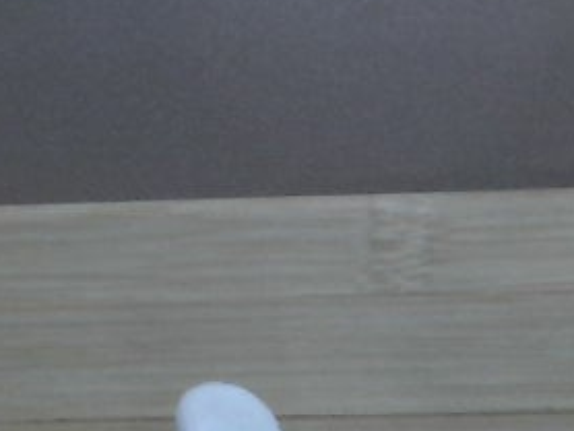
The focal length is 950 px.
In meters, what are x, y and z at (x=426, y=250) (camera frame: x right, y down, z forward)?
(0.026, 0.007, 0.184)

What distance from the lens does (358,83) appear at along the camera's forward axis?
0.668ft

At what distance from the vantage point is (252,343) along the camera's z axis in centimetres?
17.9

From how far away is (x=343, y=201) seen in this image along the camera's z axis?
18.4cm

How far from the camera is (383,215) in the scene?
18.4 cm

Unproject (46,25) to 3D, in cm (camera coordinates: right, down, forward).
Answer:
(-5.1, -4.0, 20.0)

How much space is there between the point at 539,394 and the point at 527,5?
8.2cm

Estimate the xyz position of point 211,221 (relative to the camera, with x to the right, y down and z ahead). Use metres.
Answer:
(-0.014, 0.001, 0.181)

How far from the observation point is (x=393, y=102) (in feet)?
0.668

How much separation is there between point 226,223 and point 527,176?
6.6 centimetres

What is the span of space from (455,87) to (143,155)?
0.218ft

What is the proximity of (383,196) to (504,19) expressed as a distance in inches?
2.04

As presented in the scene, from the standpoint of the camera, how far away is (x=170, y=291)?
179mm

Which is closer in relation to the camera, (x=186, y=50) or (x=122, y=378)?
(x=122, y=378)

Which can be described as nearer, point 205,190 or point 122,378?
point 122,378

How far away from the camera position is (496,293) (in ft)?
0.602

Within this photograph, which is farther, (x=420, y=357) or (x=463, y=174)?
(x=463, y=174)

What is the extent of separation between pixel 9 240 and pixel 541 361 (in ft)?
0.336

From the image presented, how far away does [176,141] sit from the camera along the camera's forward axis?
0.652ft

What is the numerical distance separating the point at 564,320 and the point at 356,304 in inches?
1.53

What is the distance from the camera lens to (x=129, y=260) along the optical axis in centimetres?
17.9
